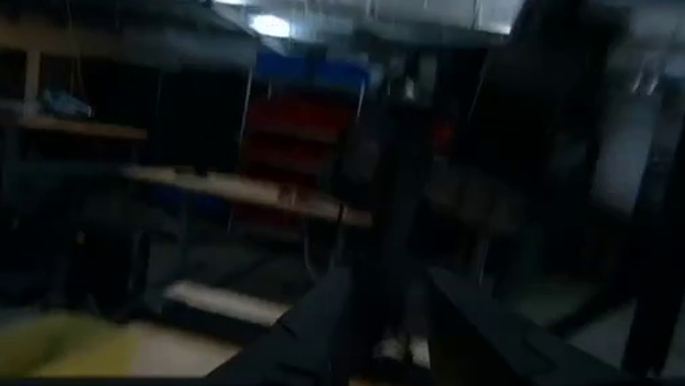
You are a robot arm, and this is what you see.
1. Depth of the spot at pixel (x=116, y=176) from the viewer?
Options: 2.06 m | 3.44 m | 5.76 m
3.44 m
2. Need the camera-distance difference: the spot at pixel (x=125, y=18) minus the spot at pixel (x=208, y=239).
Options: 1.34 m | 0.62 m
0.62 m
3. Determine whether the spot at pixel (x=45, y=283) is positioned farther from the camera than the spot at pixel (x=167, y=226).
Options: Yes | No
No
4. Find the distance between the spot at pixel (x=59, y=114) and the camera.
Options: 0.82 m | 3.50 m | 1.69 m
3.50 m
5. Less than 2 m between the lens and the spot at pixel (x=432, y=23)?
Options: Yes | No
No
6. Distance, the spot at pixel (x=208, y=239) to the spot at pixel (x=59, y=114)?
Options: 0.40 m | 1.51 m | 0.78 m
1.51 m
